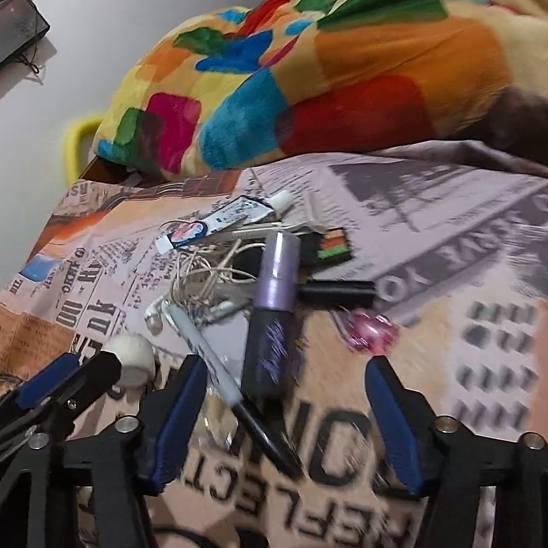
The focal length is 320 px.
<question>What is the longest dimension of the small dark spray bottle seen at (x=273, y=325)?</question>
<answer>Maybe 0.091 metres.</answer>
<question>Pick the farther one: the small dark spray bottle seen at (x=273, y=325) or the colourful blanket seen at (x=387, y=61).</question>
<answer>The colourful blanket lies farther out.</answer>
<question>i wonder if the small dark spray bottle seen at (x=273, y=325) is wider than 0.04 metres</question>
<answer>no</answer>
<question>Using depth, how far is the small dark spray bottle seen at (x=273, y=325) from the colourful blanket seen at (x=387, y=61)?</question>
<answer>I get 0.267 metres.</answer>
